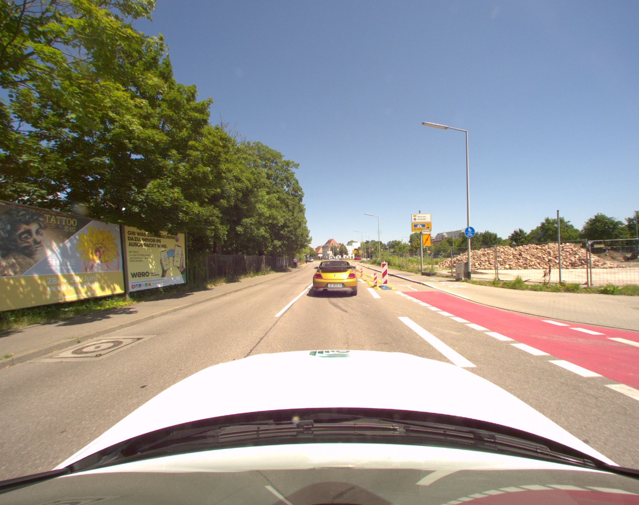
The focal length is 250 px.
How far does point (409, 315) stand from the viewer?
6.64 meters

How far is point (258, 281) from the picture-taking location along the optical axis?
1780 cm

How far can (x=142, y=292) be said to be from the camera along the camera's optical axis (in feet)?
34.6

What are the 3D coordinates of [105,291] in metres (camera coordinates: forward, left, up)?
(8.89, 7.38, -1.35)

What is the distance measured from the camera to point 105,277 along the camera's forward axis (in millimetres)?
8950

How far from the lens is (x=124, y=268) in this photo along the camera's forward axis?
9.72 m

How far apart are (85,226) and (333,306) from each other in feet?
27.6

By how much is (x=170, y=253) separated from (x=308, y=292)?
702 cm

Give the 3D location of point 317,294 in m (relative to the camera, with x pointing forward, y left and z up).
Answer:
(9.57, 0.05, -1.57)

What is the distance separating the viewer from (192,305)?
9.24 m

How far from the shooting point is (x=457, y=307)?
7.53 metres

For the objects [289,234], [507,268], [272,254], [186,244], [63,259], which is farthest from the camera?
[272,254]

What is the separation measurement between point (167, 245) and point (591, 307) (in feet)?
53.0

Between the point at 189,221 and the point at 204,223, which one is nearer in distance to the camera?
the point at 189,221

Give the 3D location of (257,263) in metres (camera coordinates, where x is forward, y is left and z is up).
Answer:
(25.69, 6.25, -1.15)

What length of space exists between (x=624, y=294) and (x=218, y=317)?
45.3 ft

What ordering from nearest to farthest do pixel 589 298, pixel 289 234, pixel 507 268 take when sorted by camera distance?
1. pixel 589 298
2. pixel 507 268
3. pixel 289 234

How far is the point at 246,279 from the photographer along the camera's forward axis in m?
20.0

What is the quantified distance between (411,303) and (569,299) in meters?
5.44

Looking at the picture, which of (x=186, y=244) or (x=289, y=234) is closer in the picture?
(x=186, y=244)

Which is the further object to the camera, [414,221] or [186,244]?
[414,221]

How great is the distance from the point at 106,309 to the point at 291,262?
4024 cm

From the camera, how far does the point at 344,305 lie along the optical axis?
799 centimetres
